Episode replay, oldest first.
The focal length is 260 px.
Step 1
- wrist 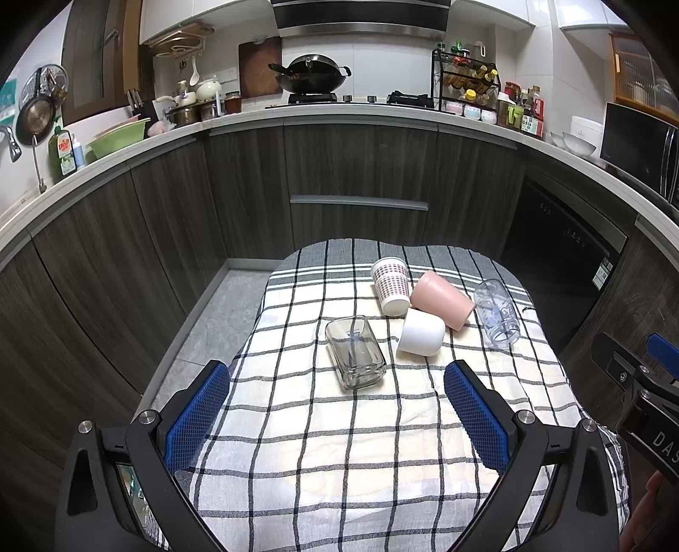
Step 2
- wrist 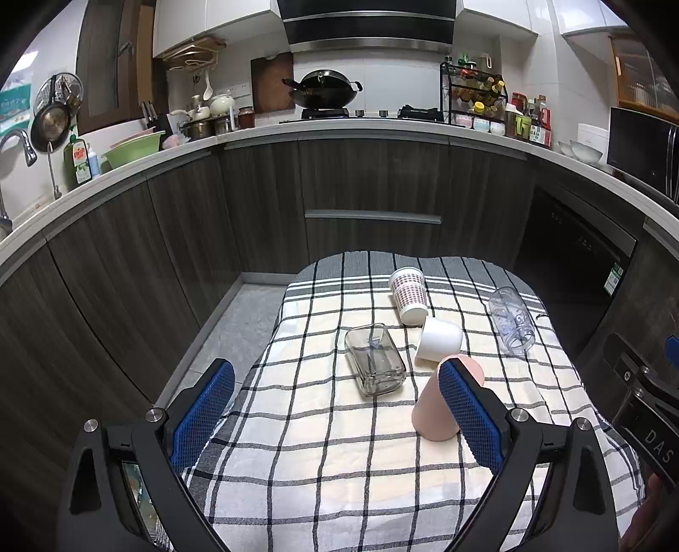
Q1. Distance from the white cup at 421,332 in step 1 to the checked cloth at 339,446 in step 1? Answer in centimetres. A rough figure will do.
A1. 20 centimeters

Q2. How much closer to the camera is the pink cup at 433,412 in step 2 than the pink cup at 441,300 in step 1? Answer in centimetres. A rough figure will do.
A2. 16 centimeters

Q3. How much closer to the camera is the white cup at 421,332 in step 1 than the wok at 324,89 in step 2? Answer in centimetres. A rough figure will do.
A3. 53 centimeters

